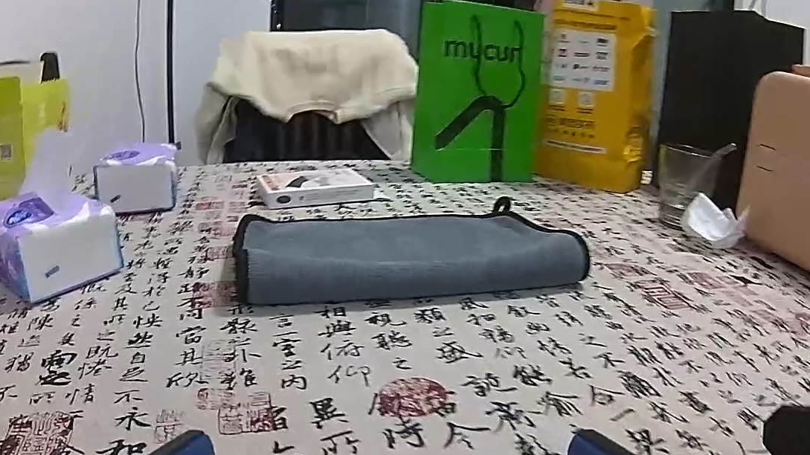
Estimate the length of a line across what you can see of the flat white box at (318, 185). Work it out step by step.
Real span ≈ 14.2 cm
Edges: (256, 191), (371, 181)
Span in the image = sqrt((371 - 256)^2 + (191 - 181)^2) = 115 px
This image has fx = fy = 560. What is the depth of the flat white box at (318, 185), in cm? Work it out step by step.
Depth = focal length * real span / span in the image = 560 * 14.2 / 115 = 69.1 cm
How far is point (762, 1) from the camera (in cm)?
217.0
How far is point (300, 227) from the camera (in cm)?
53.4
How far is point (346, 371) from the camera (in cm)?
33.4
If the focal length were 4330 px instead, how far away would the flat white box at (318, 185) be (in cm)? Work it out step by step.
Depth = focal length * real span / span in the image = 4330 * 14.2 / 115 = 534.7 cm
